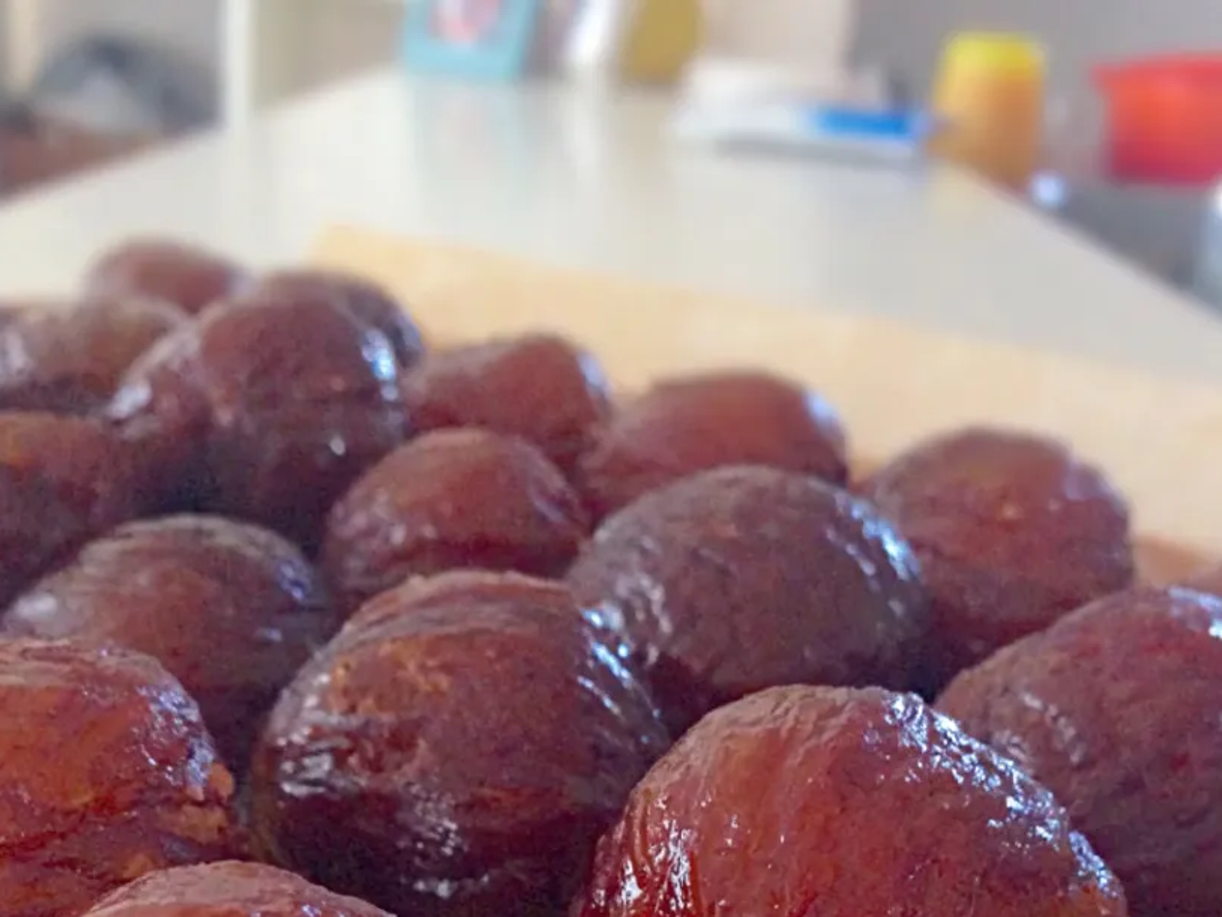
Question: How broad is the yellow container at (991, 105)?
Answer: I'd say 0.07 m.

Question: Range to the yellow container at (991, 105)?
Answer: Close to 1.87 m.

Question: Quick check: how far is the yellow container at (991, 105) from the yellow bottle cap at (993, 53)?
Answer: ~0.03 m

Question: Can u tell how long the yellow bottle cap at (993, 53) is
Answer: Around 0.06 m, longest side.

